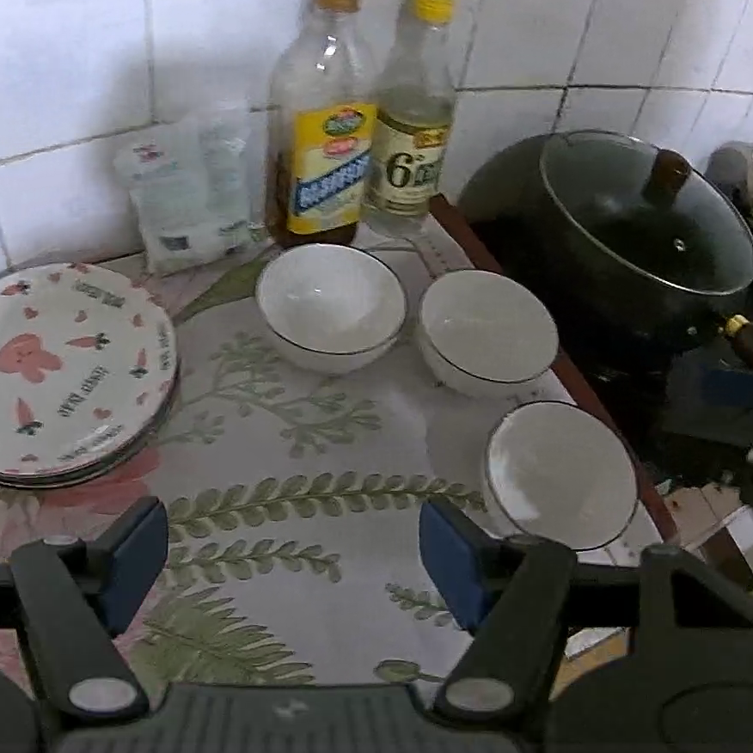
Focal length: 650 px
Tap the white packet at pixel [182, 172] on its right side, camera view. Does the white packet at pixel [182, 172] end up closer or farther, relative to the yellow label at pixel [330, 160]?
=> Farther.
In a horizontally flipped copy of this photo, which side of the yellow label at pixel [330, 160] would the white packet at pixel [182, 172] be on: left or right?
=> Right.
If a banner gradually covered the image from the top down, which of the yellow cap at pixel [435, 5] or the yellow label at pixel [330, 160] would be hidden first?
=> The yellow cap.
